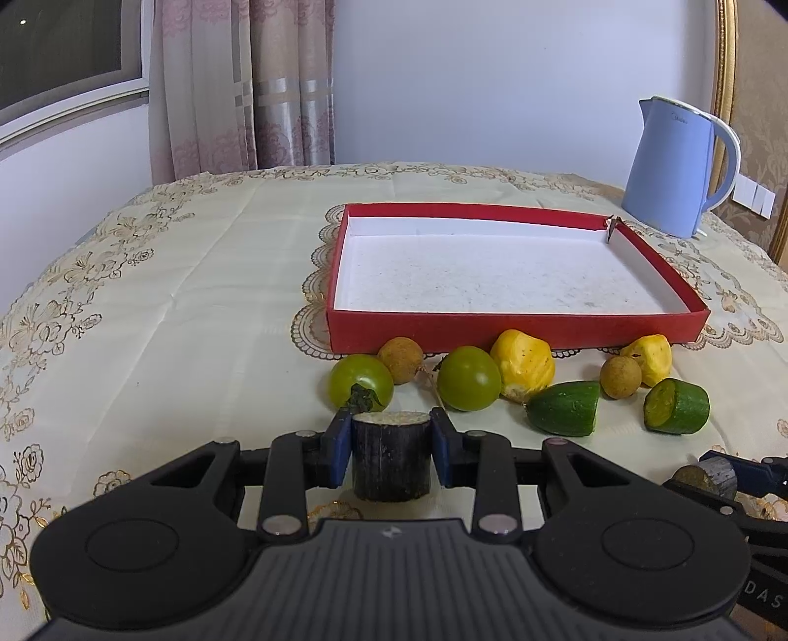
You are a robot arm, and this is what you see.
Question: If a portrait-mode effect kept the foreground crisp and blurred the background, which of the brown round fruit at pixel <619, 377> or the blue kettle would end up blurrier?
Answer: The blue kettle

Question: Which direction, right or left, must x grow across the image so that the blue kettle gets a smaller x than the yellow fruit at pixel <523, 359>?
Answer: Left

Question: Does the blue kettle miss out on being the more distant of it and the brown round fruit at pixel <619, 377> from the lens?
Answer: No

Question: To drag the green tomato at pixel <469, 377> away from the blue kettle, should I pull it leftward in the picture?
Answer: Yes

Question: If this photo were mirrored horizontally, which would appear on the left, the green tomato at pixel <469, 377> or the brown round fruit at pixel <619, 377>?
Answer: The brown round fruit

